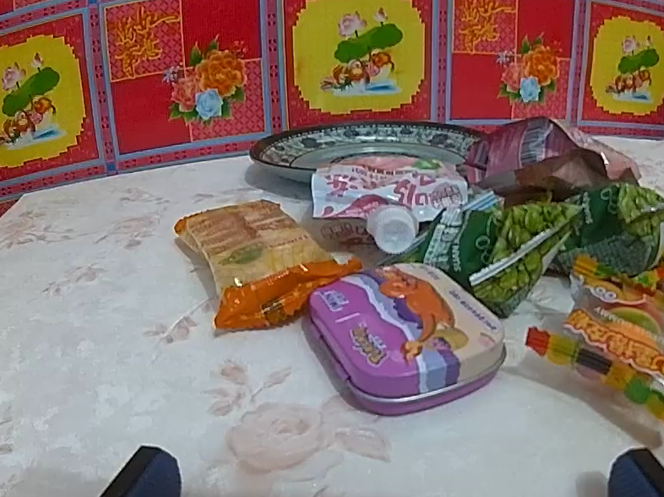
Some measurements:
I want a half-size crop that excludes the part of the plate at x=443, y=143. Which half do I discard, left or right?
Right.
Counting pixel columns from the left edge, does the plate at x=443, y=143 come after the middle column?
Yes.
